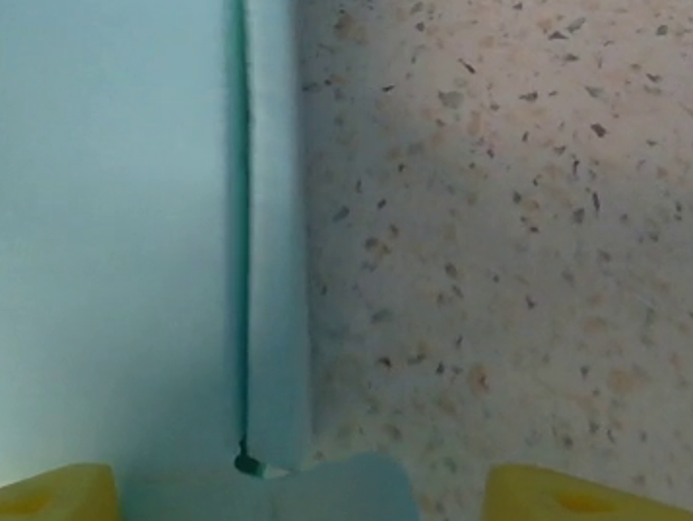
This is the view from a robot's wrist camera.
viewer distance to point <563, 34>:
14.6 centimetres
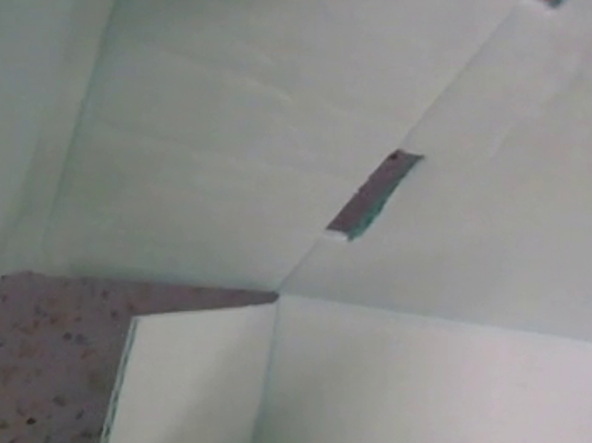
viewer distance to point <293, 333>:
11.7 centimetres
